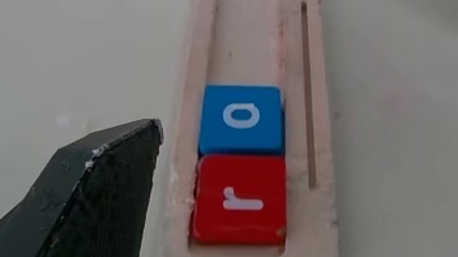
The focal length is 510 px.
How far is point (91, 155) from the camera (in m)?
0.074
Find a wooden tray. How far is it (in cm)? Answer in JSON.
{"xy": [257, 20], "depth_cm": 23.9}
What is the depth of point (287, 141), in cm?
19.7
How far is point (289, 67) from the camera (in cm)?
22.2
